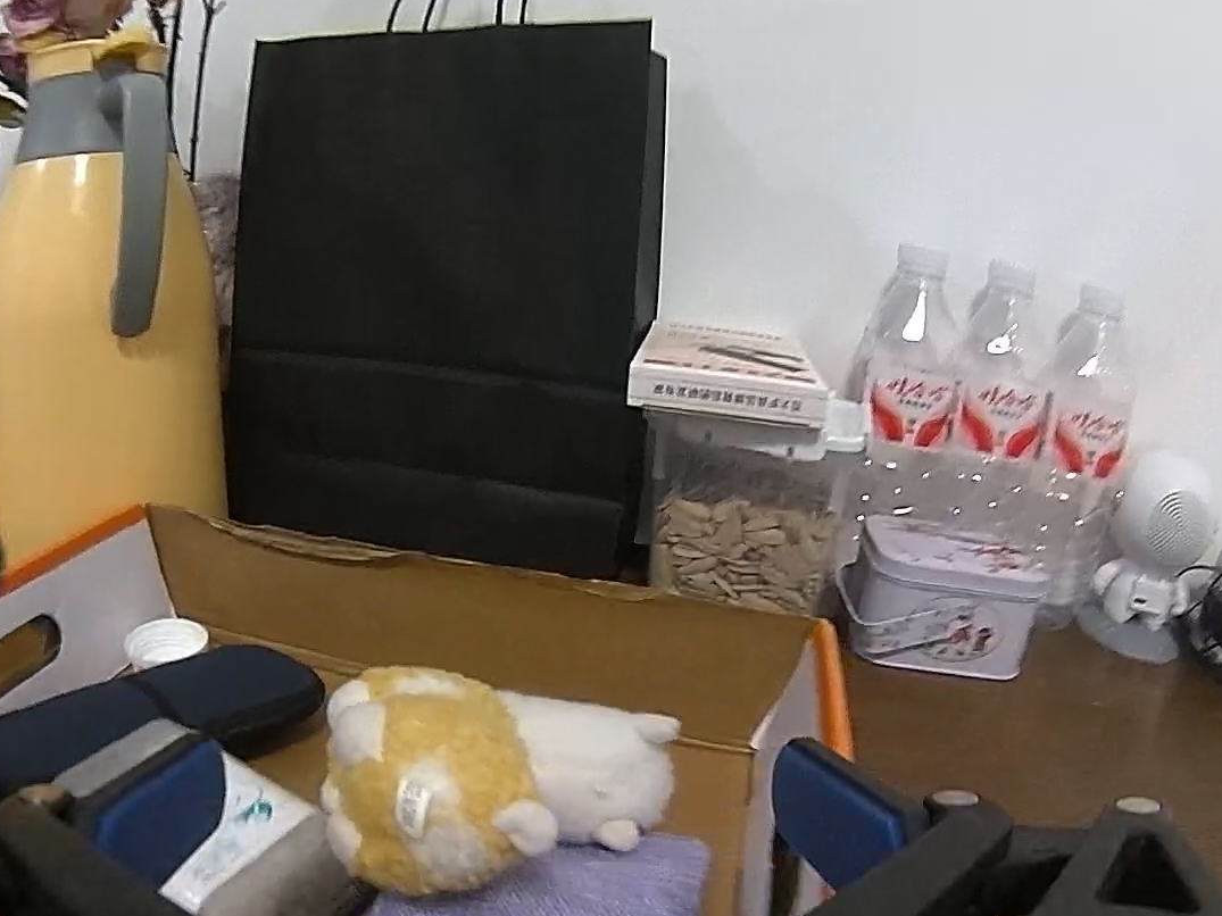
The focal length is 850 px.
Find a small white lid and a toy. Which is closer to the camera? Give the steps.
Small white lid: at (920, 259), depth ≈ 45.0 cm
Toy: at (433, 804), depth ≈ 20.2 cm
Compare the depths: 20.2 < 45.0
Answer: toy
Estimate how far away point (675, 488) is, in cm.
45.0
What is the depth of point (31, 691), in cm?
32.6
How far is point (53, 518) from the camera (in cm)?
40.1
